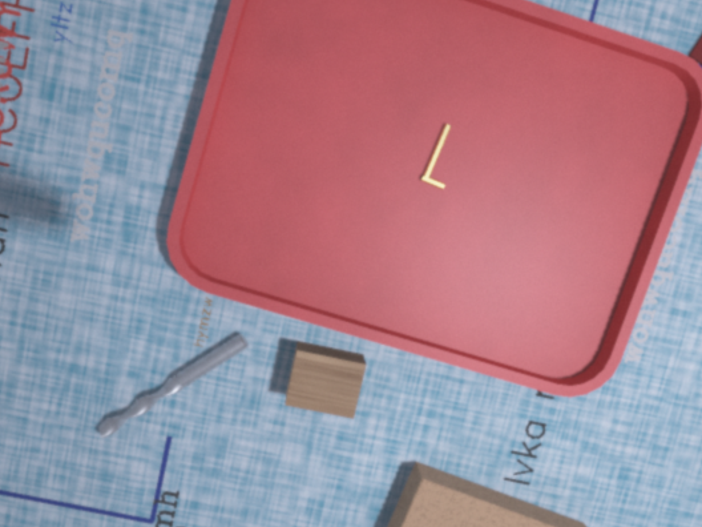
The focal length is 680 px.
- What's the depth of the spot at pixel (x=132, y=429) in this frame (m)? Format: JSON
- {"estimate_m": 0.428}
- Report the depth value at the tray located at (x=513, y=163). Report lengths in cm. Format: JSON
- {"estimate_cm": 41.5}
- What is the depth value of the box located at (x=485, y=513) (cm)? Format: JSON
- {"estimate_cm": 42.3}
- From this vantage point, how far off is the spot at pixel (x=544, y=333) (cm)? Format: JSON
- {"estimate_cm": 43.2}
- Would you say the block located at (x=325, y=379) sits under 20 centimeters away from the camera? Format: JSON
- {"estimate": false}
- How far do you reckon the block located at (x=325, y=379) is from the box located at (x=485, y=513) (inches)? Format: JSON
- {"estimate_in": 5.1}
